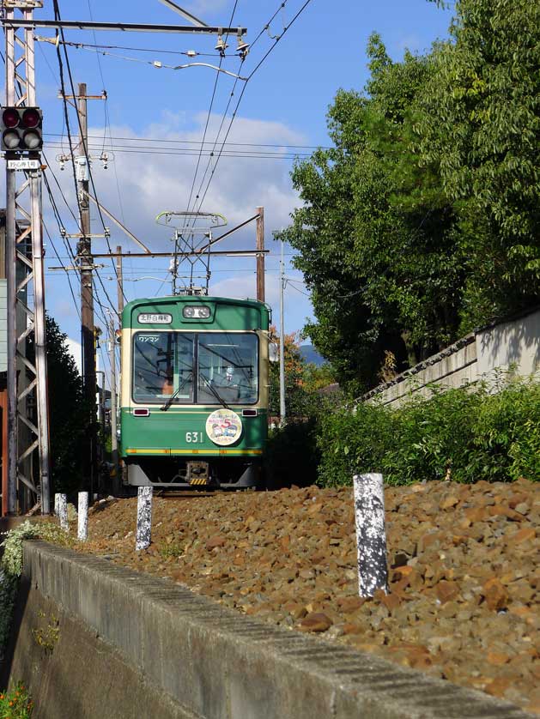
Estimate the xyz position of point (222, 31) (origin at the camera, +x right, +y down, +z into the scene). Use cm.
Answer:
(-59, -413, 1315)

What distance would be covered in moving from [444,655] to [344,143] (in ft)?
106

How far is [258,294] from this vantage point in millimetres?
30172

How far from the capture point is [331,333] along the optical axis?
37562 millimetres

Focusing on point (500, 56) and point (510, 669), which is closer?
point (510, 669)

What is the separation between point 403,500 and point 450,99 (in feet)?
31.8

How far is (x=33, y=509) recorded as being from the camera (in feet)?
54.7

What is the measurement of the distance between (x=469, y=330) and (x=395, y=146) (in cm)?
516

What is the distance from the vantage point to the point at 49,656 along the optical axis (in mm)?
7895

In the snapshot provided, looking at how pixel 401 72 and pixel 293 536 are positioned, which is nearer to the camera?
pixel 293 536

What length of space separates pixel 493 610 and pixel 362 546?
85cm

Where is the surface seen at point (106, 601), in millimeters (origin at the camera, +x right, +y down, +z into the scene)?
(-926, 1377, 5934)

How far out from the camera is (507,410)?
9.82 m

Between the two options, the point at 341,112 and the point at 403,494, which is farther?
the point at 341,112

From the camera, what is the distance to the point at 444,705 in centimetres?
266

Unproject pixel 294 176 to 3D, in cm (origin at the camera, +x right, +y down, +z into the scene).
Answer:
(81, -620, 3538)

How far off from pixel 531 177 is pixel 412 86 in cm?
1848

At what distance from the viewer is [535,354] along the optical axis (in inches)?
719

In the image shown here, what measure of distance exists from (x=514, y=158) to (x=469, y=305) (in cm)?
1343

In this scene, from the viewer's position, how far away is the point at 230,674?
12.6ft

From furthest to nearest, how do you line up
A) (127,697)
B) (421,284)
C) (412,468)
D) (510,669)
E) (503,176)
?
(421,284) → (503,176) → (412,468) → (127,697) → (510,669)

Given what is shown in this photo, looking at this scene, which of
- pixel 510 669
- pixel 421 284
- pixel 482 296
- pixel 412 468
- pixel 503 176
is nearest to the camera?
pixel 510 669

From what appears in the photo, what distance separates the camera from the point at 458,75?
50.5ft
